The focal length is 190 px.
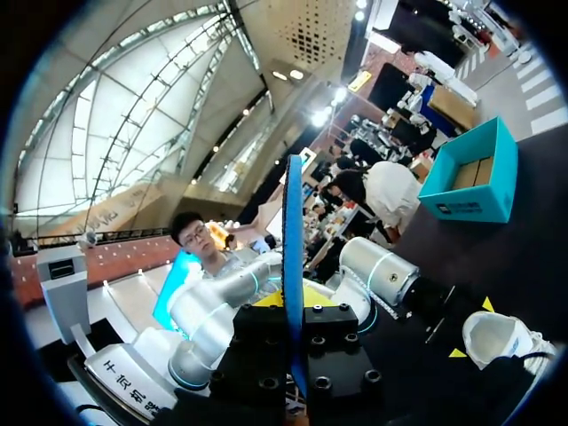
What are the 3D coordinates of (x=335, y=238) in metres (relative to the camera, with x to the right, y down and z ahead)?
(0.312, 0.157, 1.453)

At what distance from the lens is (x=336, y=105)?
18.435 feet

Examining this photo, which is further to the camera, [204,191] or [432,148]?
[204,191]

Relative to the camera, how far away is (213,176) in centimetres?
589.1

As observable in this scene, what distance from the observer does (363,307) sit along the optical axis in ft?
1.09

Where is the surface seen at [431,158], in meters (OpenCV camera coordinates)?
(1.946, -0.864, 2.074)

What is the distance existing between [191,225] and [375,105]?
587.1 cm

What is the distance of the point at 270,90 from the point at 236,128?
1.80 m

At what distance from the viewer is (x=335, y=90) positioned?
17.355 ft

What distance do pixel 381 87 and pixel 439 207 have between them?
5.58 meters

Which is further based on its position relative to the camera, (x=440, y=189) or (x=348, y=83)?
(x=348, y=83)

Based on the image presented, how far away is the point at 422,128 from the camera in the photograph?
2.57 m

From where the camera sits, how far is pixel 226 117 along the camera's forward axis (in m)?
4.77

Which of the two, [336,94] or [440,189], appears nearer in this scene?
[440,189]

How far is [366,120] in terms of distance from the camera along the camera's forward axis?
144.40 inches

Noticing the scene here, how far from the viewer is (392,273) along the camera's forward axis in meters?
0.32

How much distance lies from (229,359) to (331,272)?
55.04 inches
